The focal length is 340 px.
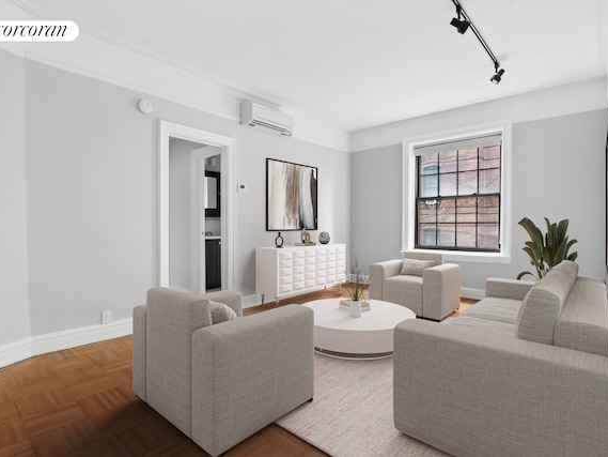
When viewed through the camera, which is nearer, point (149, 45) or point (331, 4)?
point (331, 4)

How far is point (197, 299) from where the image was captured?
5.57 feet

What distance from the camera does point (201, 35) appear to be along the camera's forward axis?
10.1ft

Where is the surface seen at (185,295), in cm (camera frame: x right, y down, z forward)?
(-61, 35, 176)

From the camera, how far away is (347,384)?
2.31 metres

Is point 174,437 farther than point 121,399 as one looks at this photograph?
No

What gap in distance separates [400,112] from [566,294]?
3.92 metres

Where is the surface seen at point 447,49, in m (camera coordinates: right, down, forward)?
(1.38, -1.72, 3.30)

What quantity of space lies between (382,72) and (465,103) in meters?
1.73

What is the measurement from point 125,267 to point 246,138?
86.1 inches

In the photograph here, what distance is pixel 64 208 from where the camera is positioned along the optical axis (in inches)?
117

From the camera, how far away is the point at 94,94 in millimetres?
3126

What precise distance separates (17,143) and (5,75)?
515 mm

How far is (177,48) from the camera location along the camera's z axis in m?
3.32

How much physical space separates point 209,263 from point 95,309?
2274mm

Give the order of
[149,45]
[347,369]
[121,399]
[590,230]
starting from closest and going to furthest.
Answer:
[121,399] → [347,369] → [149,45] → [590,230]

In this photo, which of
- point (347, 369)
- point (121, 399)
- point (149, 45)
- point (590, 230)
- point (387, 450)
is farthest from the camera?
point (590, 230)

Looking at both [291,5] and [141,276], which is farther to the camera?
[141,276]

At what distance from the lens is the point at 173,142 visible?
5.45 meters

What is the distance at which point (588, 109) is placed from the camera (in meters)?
4.04

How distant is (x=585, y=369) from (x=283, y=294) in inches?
136

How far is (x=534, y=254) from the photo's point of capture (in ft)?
11.5

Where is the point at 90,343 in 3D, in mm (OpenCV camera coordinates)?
(-1946, 1041, 3117)
